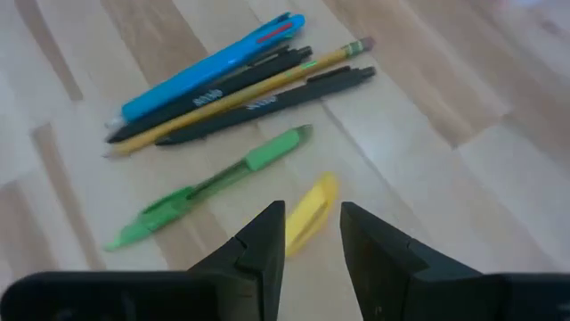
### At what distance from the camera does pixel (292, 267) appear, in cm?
16.3 centimeters

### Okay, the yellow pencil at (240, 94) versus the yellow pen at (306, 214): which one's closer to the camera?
the yellow pen

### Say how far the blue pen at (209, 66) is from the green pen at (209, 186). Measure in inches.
3.1 inches

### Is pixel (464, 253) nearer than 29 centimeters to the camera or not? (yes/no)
yes

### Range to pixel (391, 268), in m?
0.065 meters

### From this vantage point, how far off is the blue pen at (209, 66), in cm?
18.8 centimeters

